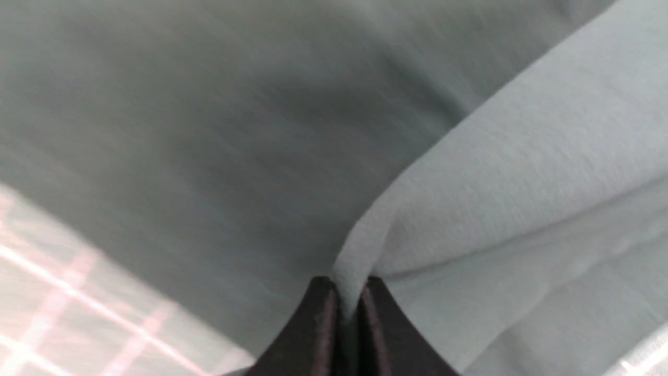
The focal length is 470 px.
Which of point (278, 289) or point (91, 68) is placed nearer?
point (91, 68)

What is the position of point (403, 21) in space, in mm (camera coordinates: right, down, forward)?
(25, -63, 174)

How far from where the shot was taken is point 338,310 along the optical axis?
11.1cm

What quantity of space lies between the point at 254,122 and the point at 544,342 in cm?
16.8

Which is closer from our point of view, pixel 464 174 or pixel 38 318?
pixel 464 174

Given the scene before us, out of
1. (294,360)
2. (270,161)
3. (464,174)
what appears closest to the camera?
(294,360)

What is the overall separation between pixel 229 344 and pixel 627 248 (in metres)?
0.191

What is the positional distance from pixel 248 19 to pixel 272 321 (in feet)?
0.452

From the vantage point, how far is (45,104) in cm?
18.3

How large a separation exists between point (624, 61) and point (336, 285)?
0.127 m

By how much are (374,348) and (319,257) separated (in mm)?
132

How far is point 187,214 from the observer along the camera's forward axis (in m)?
0.205

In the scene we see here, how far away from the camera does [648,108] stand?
16.4cm

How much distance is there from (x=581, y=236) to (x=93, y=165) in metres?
0.207

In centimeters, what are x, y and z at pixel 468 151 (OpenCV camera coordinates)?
(4.5, -1.5, 16.3)

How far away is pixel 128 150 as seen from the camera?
7.55 inches

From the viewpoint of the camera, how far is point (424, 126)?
0.191 metres

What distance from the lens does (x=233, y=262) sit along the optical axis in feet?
0.706

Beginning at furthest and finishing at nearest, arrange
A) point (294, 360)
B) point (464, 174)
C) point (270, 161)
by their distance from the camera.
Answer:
point (270, 161), point (464, 174), point (294, 360)

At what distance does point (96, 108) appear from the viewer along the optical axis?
184 millimetres

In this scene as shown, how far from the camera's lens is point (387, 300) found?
101 millimetres

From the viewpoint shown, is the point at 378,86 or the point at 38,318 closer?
the point at 378,86

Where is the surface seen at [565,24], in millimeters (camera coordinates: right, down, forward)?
(86, -63, 177)
